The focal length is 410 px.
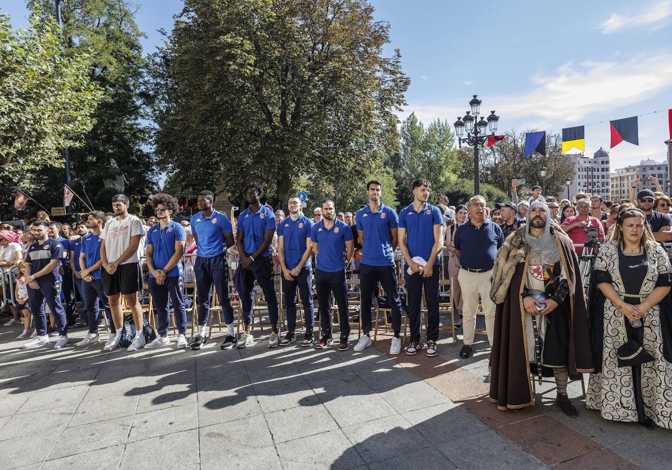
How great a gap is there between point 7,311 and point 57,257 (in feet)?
12.4

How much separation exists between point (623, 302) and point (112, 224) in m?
6.11

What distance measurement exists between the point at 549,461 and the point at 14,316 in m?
9.67

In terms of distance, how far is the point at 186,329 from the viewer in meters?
6.78

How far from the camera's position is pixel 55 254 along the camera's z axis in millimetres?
6516

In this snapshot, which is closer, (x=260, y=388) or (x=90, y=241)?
(x=260, y=388)

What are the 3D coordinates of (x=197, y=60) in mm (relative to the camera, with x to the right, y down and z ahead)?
(-6011, -7621, 17922)

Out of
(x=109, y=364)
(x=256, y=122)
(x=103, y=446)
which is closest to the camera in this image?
(x=103, y=446)

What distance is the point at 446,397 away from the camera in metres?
3.87

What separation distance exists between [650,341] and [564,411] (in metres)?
0.89

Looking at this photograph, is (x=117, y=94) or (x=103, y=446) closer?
(x=103, y=446)

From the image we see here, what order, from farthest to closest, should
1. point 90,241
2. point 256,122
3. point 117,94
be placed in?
point 117,94 > point 256,122 > point 90,241

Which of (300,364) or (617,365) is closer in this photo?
(617,365)

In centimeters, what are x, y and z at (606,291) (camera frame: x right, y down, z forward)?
(223, 47, 339)

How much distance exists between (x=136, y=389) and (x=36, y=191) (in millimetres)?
26054

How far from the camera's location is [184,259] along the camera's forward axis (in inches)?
310

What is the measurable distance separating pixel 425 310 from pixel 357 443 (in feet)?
10.1

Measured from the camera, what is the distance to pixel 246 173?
62.5ft

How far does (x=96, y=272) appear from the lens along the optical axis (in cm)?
653

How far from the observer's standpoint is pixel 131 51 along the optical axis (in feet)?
91.5

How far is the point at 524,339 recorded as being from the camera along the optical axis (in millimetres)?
3504

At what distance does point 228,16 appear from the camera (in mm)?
17438

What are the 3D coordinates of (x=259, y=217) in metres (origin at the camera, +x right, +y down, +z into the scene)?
(-1.08, -0.24, 5.83)
